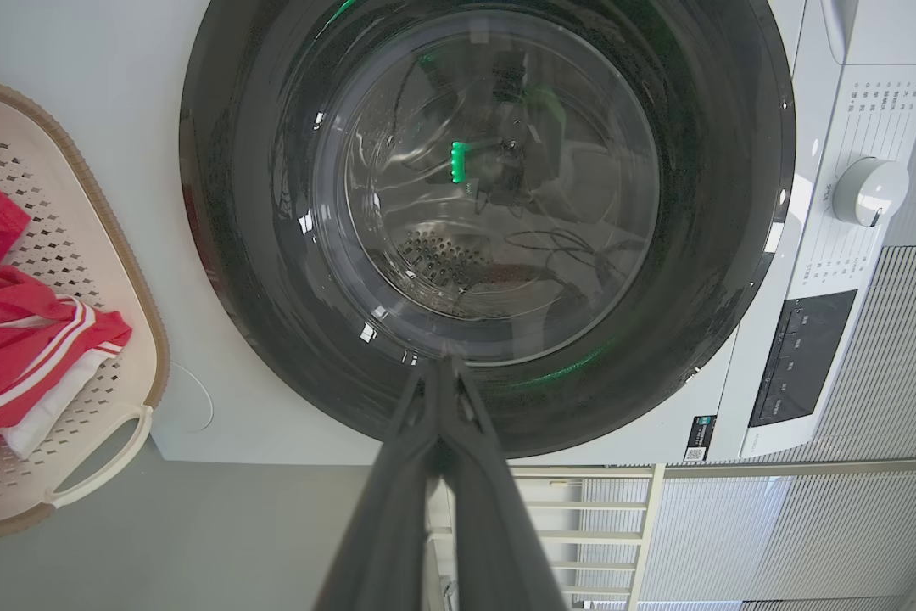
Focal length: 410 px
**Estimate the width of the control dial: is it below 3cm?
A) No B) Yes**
A)

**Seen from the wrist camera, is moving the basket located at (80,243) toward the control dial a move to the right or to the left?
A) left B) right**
B)

